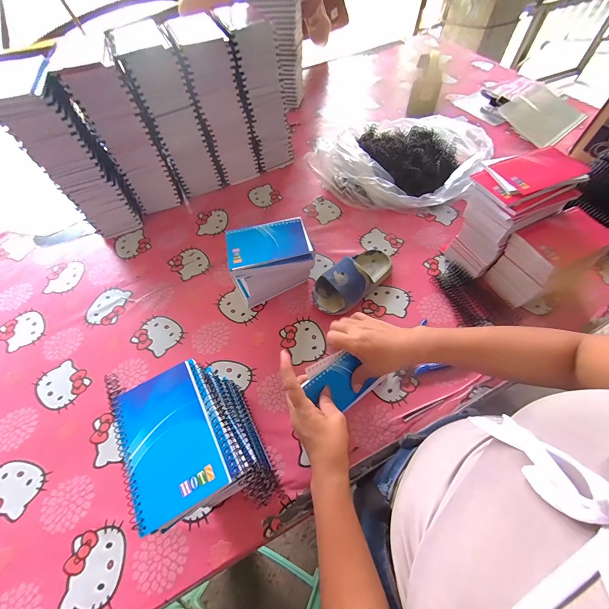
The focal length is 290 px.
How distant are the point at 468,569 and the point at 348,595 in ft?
0.55

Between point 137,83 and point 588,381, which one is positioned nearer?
point 588,381

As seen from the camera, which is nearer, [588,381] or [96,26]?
[588,381]

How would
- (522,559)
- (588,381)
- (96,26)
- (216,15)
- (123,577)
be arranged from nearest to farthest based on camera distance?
(522,559)
(588,381)
(123,577)
(216,15)
(96,26)

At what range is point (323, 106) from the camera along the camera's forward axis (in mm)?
971

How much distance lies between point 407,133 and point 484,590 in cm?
80.3

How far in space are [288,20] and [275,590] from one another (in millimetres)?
1769

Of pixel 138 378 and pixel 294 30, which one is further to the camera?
pixel 294 30

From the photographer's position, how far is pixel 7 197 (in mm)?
745

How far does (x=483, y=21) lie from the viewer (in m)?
1.84

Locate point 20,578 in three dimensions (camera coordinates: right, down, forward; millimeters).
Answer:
(-350, 339, 357)

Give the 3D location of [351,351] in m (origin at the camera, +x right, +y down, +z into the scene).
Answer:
(0.063, 0.064, 0.393)

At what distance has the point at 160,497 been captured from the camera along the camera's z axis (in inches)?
10.09

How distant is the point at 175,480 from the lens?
0.26 meters

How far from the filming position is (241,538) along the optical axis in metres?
0.37

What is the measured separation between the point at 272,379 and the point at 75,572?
330mm

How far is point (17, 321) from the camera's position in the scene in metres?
0.55

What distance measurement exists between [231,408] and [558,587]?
0.32 meters

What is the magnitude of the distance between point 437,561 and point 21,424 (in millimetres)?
592

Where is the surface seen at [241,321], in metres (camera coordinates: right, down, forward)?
(-0.116, 0.032, 0.535)

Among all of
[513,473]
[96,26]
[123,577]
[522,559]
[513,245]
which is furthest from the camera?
[96,26]

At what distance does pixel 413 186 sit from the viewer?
24.57 inches

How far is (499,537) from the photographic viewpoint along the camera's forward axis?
0.18m
